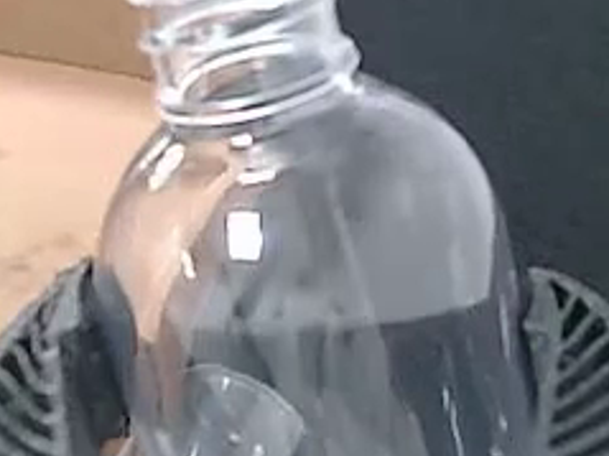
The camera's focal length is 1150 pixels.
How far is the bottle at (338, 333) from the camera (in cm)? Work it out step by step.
Physical span ~ 4.1 cm
Edges: (124, 384), (518, 291)
Span in the image = sqrt((518 - 124)**2 + (384 - 291)**2) = 405 px
Distance = focal length * physical span / span in the image = 1150 * 4.1 / 405 = 11.6 cm
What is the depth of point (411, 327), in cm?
11.3
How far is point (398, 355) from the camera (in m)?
0.113
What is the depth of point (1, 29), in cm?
40.2
